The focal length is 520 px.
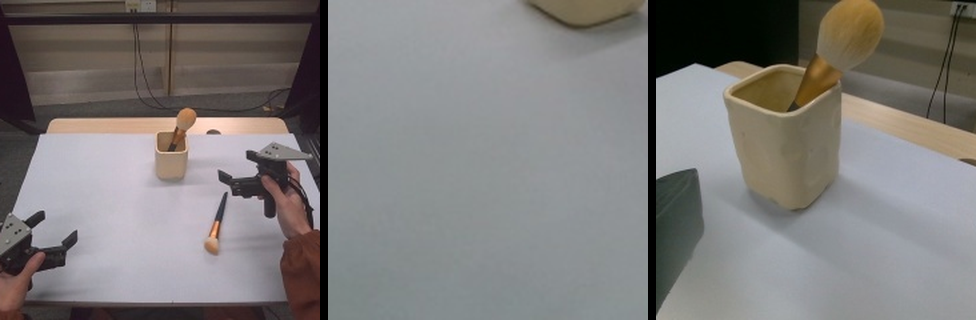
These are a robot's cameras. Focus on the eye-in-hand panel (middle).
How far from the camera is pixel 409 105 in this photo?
0.961 feet

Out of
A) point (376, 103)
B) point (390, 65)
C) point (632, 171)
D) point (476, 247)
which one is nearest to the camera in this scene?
point (476, 247)

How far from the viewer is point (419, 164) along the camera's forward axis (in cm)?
25.6

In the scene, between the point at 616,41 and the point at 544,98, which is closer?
the point at 544,98

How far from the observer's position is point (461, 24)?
37.0 centimetres

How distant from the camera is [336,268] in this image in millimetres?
207

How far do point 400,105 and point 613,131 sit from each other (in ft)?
0.393

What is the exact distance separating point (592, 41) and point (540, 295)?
0.701 ft

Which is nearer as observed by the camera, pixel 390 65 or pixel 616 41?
pixel 390 65

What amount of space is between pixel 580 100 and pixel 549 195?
8.3cm

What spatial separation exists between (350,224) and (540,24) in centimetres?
22.1

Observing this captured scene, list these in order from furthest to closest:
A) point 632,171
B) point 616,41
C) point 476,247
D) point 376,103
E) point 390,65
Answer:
point 616,41, point 390,65, point 376,103, point 632,171, point 476,247

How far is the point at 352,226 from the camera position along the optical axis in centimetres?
22.4

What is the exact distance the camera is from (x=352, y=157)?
0.843 feet

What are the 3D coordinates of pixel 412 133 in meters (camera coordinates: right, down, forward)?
(-0.041, -0.014, 0.273)

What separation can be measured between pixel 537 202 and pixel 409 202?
59 mm

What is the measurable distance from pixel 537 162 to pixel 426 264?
8.2 centimetres

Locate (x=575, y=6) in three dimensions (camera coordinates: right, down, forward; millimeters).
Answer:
(61, -109, 358)

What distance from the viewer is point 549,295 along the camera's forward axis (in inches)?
8.06

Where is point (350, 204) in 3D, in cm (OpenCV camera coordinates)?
(-6.3, 2.0, 23.3)

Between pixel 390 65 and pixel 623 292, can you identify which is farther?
pixel 390 65

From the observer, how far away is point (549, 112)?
0.295 meters

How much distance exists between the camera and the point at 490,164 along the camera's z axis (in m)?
0.259
